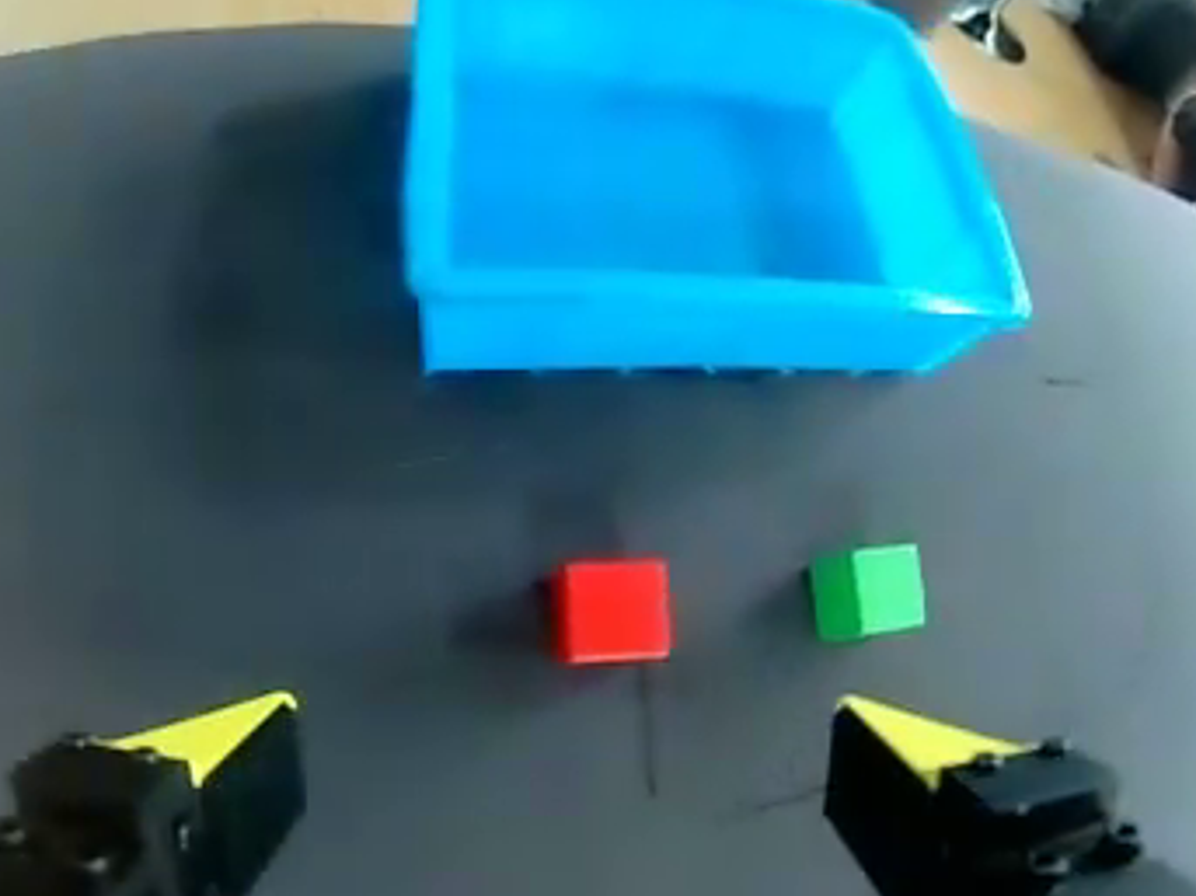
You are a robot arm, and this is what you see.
With x growing to the right, is centre_x minus the green cube at 866,590's x greater than zero?
Answer: No.
Sliding the red cube at 611,601 toward the green cube at 866,590? Push it right or left, as the camera sees it?
Answer: Right.
